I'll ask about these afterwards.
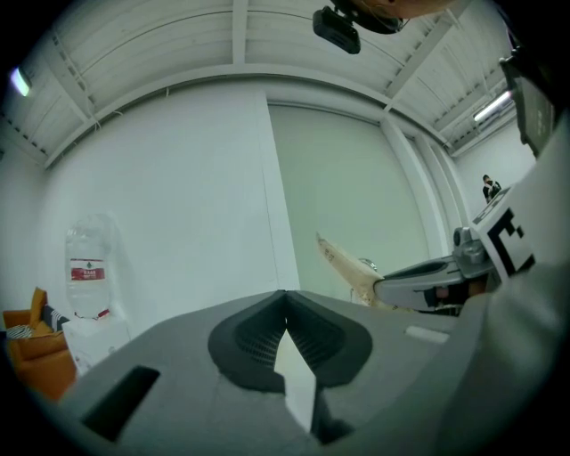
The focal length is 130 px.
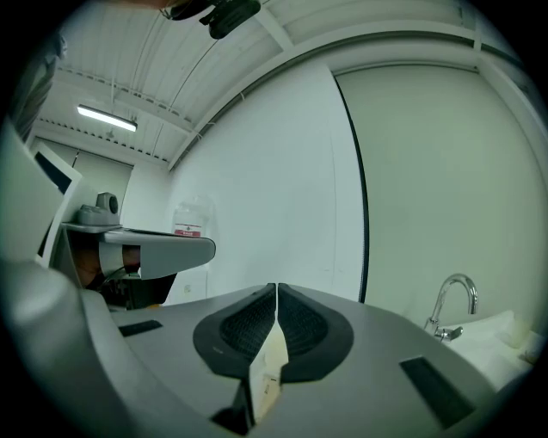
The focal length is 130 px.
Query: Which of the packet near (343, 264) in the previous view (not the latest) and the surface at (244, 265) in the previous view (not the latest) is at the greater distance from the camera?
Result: That would be the surface at (244, 265) in the previous view (not the latest).
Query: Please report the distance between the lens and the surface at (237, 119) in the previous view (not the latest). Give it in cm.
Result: 76.1 cm, roughly.
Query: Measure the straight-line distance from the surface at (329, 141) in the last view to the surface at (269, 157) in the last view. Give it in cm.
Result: ~35.2 cm
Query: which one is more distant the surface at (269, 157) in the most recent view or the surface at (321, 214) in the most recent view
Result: The surface at (269, 157) in the most recent view.
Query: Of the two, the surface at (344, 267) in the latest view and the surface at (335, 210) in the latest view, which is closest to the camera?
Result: The surface at (344, 267) in the latest view is nearer the lens.
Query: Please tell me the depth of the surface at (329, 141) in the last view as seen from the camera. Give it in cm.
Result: I'd say 51.9 cm.
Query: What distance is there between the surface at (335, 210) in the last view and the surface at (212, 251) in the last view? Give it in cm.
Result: About 44.6 cm, straight-line.
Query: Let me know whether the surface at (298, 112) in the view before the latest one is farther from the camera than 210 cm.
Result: no
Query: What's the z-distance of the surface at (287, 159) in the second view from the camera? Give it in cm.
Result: Close to 64.2 cm.
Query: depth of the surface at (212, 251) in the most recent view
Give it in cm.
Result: About 12.9 cm from the camera.
